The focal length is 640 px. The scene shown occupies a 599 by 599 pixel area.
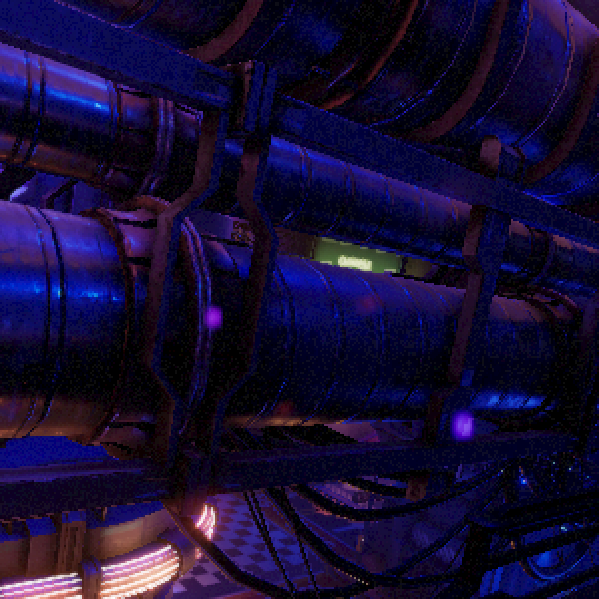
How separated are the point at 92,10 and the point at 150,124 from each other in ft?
2.25

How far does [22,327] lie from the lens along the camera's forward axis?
127 inches

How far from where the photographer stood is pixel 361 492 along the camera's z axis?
4296 centimetres

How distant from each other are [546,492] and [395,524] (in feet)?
82.7

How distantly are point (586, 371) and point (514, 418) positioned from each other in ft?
3.20

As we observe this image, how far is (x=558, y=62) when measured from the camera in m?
5.63

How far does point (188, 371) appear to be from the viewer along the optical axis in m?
3.67

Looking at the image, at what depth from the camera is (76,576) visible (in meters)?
10.8

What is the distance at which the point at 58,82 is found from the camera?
12.9ft

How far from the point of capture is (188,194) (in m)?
3.54

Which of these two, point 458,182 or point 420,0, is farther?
point 458,182

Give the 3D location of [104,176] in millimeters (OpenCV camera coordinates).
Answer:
(-1252, -770, 4268)

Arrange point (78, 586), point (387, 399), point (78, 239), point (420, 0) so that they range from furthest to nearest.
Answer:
point (78, 586) → point (387, 399) → point (420, 0) → point (78, 239)

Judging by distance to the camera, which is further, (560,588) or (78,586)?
(78,586)

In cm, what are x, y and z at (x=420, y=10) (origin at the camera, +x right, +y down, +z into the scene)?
(82, -189, 445)

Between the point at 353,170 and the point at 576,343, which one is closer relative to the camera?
the point at 353,170

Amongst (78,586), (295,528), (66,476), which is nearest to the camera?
(66,476)

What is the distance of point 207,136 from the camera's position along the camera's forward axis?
3.53m

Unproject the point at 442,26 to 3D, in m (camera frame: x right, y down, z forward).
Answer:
(1.03, -1.91, 4.74)

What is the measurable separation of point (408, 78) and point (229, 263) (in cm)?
203

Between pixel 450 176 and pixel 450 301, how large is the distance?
1503mm

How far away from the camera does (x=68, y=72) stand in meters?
4.04

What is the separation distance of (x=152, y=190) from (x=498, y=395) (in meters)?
3.87
